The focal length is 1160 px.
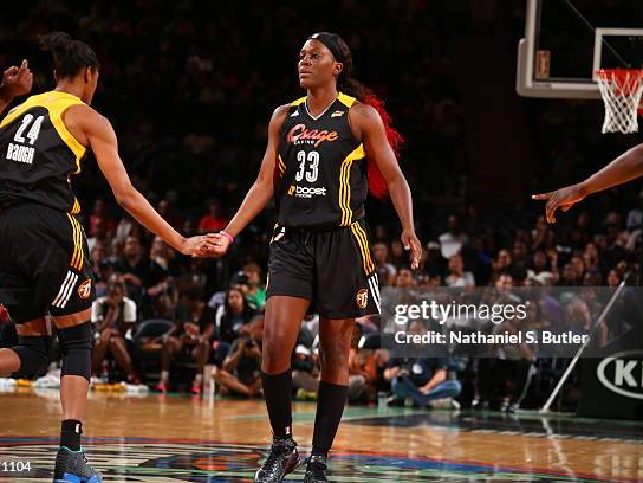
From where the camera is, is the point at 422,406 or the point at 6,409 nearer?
the point at 6,409

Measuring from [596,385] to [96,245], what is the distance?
7.32 meters

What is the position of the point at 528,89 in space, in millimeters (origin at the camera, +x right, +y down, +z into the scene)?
(2097, -1535, 11784)

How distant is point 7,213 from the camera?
5.86m

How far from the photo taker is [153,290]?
15.5 m

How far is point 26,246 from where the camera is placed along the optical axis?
5.79 meters

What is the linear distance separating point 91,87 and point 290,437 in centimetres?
216

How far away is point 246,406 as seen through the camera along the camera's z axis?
505 inches

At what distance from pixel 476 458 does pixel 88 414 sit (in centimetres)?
402

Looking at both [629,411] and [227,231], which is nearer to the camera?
[227,231]

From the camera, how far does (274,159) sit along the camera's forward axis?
661cm

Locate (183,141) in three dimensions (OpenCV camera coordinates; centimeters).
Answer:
(-236, -171, 1994)

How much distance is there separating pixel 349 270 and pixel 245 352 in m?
7.86

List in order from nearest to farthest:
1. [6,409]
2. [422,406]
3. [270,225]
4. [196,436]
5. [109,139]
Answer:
[109,139] → [196,436] → [6,409] → [422,406] → [270,225]

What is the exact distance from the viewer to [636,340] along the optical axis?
12470 millimetres

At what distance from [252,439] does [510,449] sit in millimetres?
2059

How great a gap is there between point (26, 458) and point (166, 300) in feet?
27.1

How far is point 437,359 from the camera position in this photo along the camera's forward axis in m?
13.7

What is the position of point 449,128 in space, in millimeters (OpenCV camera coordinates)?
(2279, -2006, 20715)

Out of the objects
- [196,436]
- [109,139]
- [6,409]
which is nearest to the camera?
[109,139]

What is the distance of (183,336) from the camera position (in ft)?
48.9

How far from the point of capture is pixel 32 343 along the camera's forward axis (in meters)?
6.20

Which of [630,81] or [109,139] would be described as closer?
[109,139]
